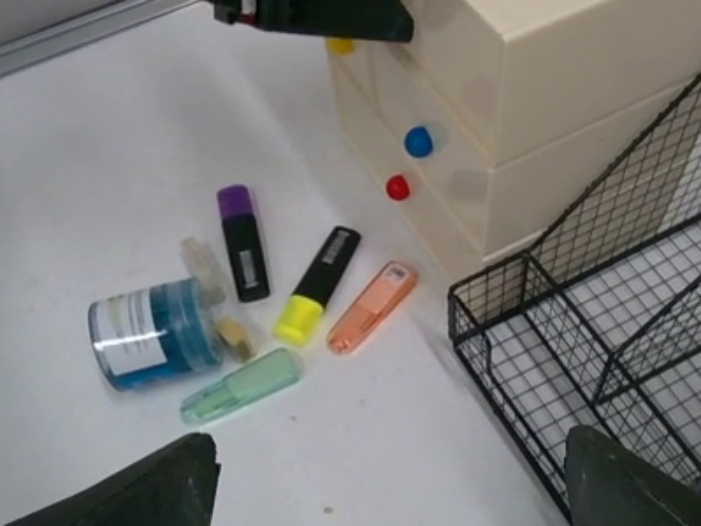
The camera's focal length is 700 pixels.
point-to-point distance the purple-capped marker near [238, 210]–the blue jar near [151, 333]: 6 inches
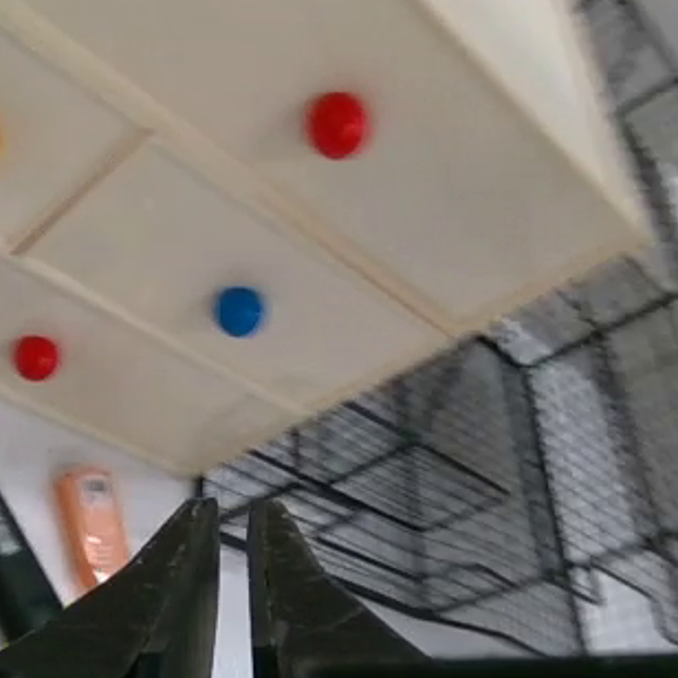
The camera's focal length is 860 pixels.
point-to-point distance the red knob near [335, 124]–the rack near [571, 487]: 24 inches
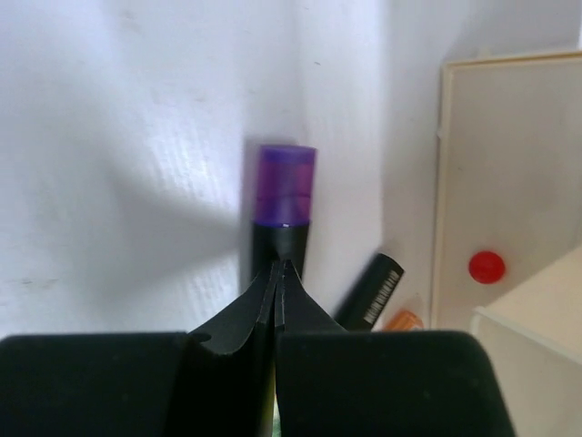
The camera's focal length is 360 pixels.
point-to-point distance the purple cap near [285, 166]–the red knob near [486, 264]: 5 inches
